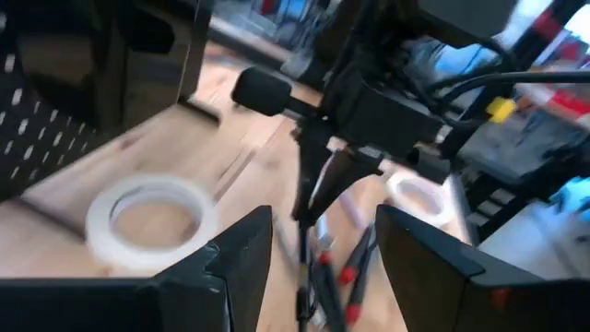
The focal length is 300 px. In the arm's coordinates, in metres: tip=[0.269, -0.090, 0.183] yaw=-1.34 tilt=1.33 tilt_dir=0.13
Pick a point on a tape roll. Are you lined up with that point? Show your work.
Tape roll: at (142, 189)
Spot straight below the gripper: below the picture
Offset right in the picture ≈ -0.113 m
Offset up in the picture ≈ 0.159 m
Picture right, in the arm's axes = (cos(yaw), sin(yaw)) = (cos(-1.34), sin(-1.34)) = (0.229, -0.973)
Picture up, in the arm's axes = (-sin(yaw), cos(yaw)) = (0.973, 0.229)
Move = offset right * picture right + offset up * picture up = -0.113 * (0.229, -0.973) + 0.159 * (0.973, 0.229) = (0.129, 0.146) m
New position = tip + move = (0.269, -0.090) + (0.129, 0.146) = (0.398, 0.056) m
Length of the move = sqrt(0.129^2 + 0.146^2) = 0.195 m
Lined up (within 0.02 m)? 0.195 >= 0.02, so no
